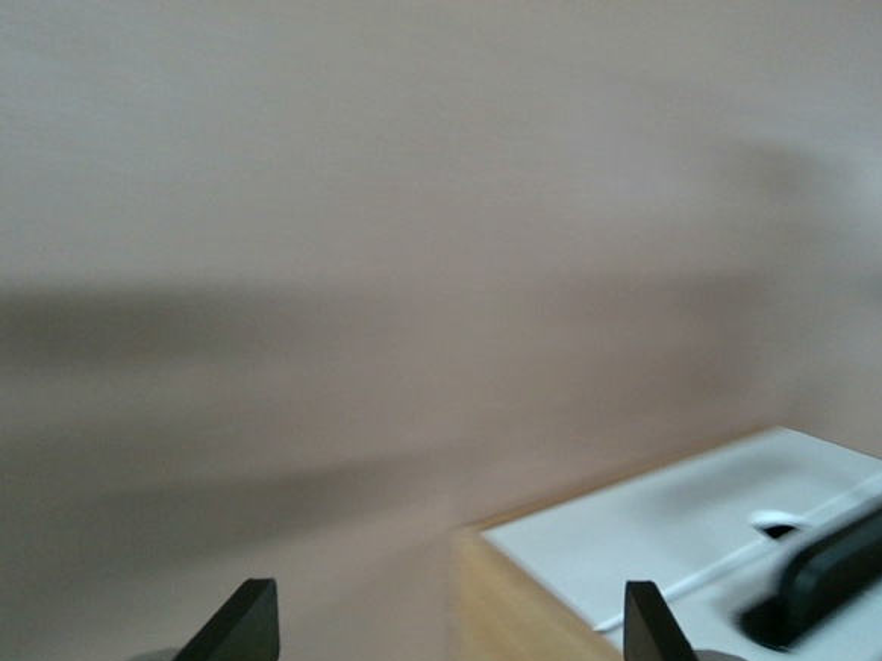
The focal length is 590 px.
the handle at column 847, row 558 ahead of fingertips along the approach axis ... 11.5 centimeters
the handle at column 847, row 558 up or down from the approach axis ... down
